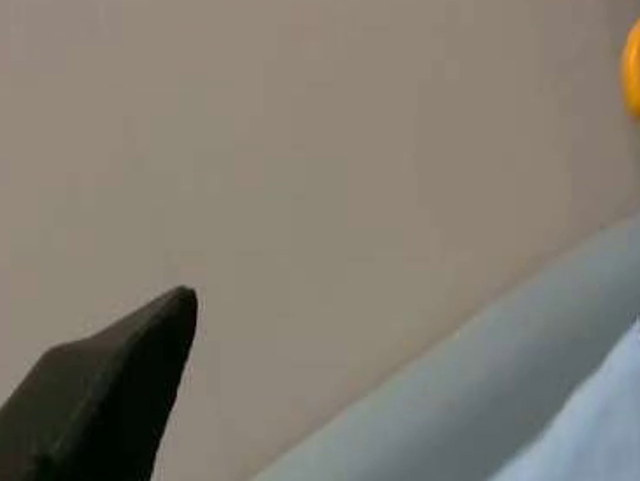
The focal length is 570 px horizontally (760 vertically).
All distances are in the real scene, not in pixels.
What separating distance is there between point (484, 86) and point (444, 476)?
40.9cm

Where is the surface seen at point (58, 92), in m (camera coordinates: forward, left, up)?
(0.578, 0.247, 0.104)

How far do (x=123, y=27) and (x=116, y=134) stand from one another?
0.081 metres

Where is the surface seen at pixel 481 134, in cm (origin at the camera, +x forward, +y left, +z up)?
(76.8, -22.0, 10.6)

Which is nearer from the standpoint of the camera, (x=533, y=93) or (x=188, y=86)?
(x=188, y=86)

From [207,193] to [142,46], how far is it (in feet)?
0.412

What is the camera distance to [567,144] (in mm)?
828

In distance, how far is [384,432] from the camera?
22.66 inches

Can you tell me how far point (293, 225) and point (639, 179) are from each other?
1.942 feet

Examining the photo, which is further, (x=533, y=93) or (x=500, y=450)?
(x=533, y=93)

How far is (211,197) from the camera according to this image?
2.054 ft

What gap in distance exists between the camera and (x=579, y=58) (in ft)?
2.782

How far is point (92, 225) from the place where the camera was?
1.904ft

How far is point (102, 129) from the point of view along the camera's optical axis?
59.0cm

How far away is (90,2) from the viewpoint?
1.950 feet

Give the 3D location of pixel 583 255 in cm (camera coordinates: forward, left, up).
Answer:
(75.2, -36.0, -1.5)

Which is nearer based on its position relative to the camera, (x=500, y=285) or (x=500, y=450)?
(x=500, y=450)

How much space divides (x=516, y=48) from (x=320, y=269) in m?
0.381

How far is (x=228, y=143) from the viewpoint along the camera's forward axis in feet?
2.092

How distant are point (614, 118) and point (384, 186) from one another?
1.401ft

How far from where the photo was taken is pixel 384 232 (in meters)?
0.702
